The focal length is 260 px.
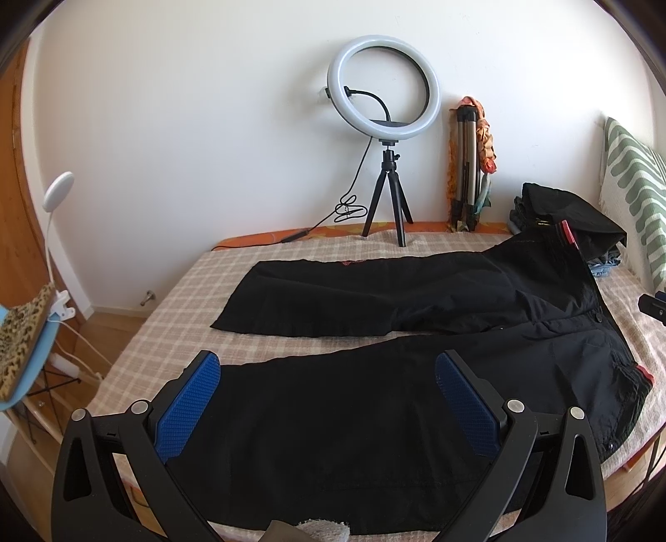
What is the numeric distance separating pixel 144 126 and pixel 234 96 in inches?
13.12

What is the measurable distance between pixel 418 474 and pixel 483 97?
2.359 ft

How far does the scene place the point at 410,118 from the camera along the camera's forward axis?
47.7cm

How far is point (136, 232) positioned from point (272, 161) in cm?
60.4

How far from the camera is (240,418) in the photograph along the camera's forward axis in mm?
226

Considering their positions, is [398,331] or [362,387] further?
[398,331]

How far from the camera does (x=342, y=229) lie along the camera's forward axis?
1.984 ft

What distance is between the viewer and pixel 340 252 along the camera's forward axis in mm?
517

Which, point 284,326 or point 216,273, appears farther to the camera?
point 216,273

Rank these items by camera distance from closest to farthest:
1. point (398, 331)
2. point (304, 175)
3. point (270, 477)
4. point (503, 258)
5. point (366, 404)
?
point (270, 477) < point (366, 404) < point (398, 331) < point (503, 258) < point (304, 175)

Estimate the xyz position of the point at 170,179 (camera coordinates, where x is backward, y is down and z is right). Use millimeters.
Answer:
(-625, -296, -474)

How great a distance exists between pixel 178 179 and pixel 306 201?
15.82 inches

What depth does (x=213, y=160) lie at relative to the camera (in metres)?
0.589

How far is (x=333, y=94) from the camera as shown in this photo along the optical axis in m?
0.406

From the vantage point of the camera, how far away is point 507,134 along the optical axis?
1.488 ft

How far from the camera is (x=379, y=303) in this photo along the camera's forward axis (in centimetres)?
31.6

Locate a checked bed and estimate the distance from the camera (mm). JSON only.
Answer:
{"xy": [175, 329], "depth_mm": 380}

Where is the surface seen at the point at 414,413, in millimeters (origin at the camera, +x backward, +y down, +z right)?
(-211, 130, 83)
